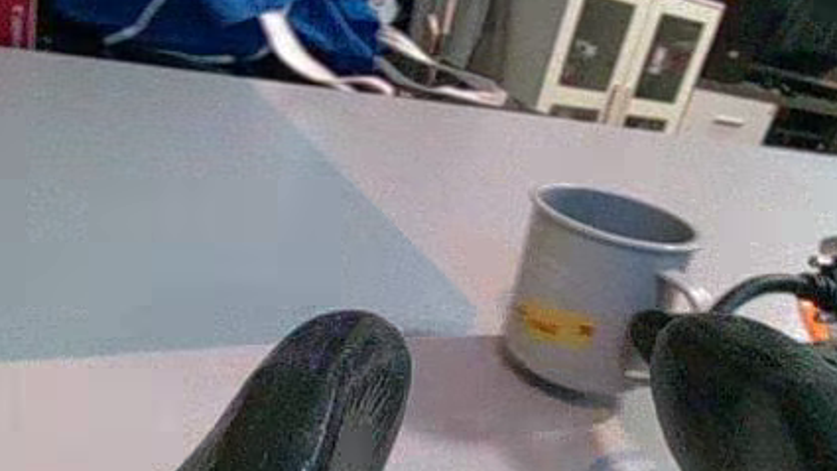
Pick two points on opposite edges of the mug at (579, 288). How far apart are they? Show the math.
Physical size ≈ 6.8 cm
Edges: (519, 276), (672, 307)
Size in pixels = sqrt((672 - 519)^2 + (307 - 276)^2) = 156 px
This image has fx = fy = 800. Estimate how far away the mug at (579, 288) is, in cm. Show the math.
Distance = focal length * physical size / size in pixels = 800 * 6.8 / 156 = 34.9 cm
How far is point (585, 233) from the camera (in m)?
0.310
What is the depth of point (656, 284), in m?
0.338
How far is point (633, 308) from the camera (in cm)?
34.0
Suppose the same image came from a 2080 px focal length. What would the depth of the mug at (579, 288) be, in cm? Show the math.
Distance = focal length * physical size / size in pixels = 2080 * 6.8 / 156 = 90.7 cm
